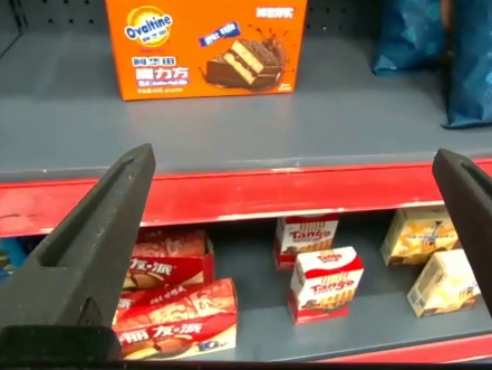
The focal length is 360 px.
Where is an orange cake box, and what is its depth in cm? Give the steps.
Position in the image: (206, 36)
Edge pixels: (112, 39), (301, 39)
Apparent size = 301 - 112 = 189 px
True size ≈ 17.2 cm
Depth = focal length * true size / apparent size = 360 * 17.2 / 189 = 32.8 cm
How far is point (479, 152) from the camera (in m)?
0.328
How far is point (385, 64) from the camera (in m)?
0.453
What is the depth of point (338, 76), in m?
0.433
